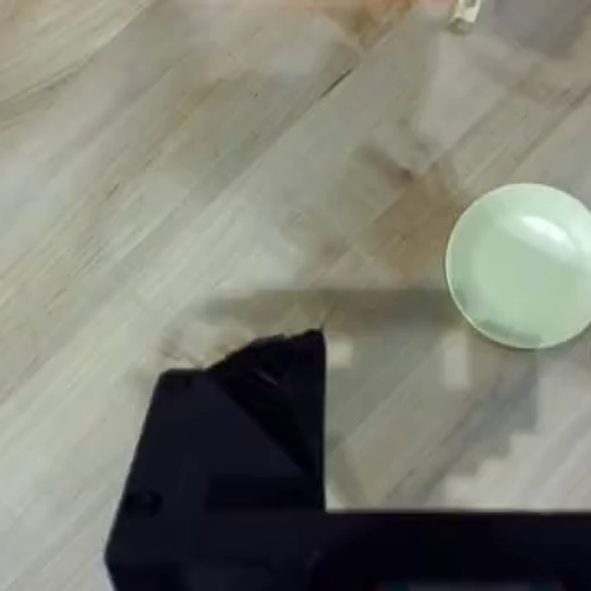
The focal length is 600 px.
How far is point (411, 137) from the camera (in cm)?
42.7
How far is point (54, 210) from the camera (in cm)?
41.8
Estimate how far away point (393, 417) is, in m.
0.408
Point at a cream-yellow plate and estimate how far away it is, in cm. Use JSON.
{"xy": [529, 248], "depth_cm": 41.6}
